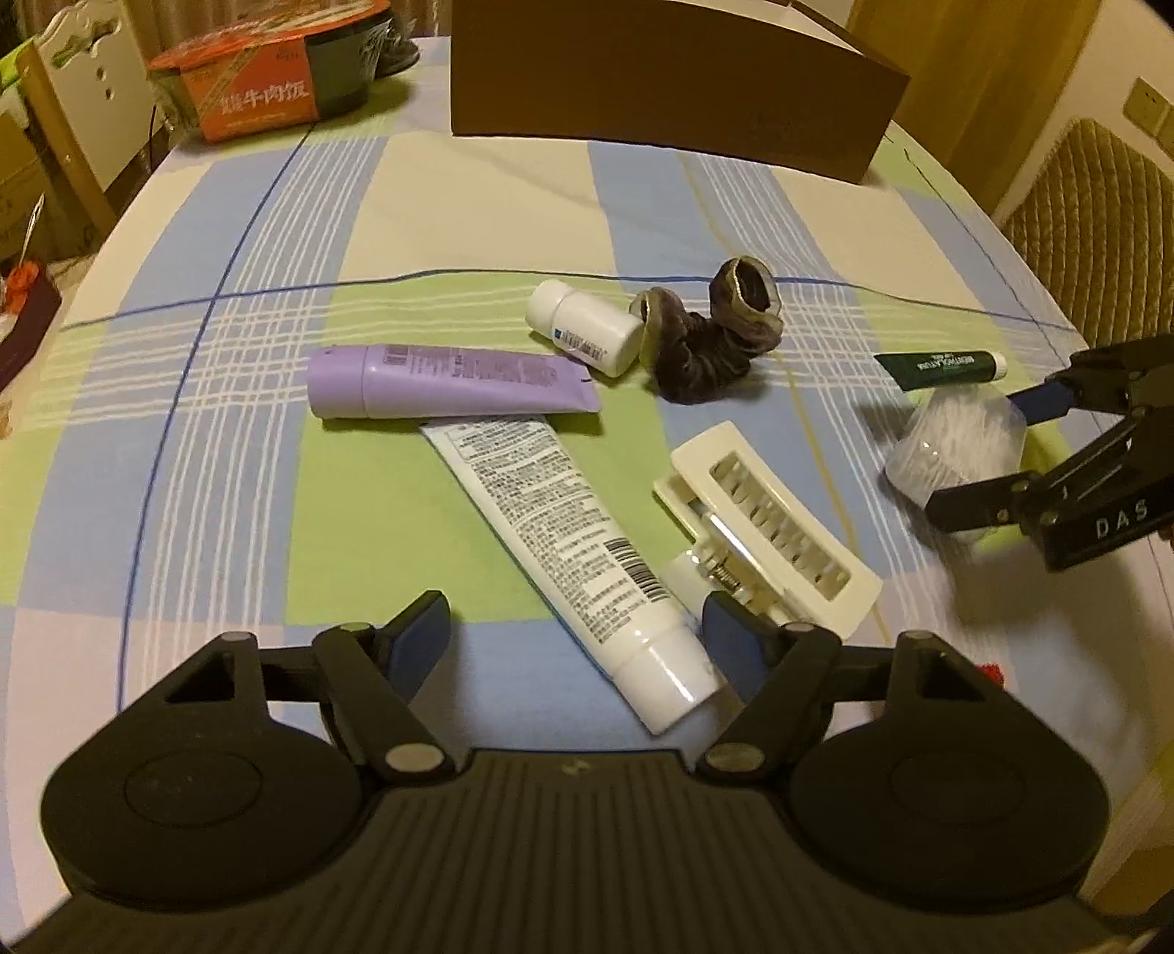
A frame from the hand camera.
<question>Give the 3D distance separating the orange food package near 249,96 and the checked tablecloth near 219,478.</question>
<answer>As the crow flies, the orange food package to the checked tablecloth is 31.8cm.</answer>
<question>How far is the dark scrunchie near 712,330 located from the brown cardboard box near 660,80?</question>
<answer>The dark scrunchie and the brown cardboard box are 22.9cm apart.</answer>
<question>How far does the white tube near 557,543 sit from the purple tube near 447,382?</question>
<answer>Straight-line distance, the purple tube near 447,382 to the white tube near 557,543: 7.2cm.</answer>
<question>I'm about to grab the small white bottle. How wide is it?</question>
<answer>To grasp the small white bottle, the gripper must open about 2.8cm.</answer>
<question>Need to know the nearer one: the white tube near 557,543 or the dark scrunchie.</question>
<answer>Of the two, the white tube near 557,543 and the dark scrunchie, the one nearest the camera is the white tube.</answer>
<question>depth of the checked tablecloth</question>
<answer>The picture puts the checked tablecloth at a depth of 18.6cm.</answer>
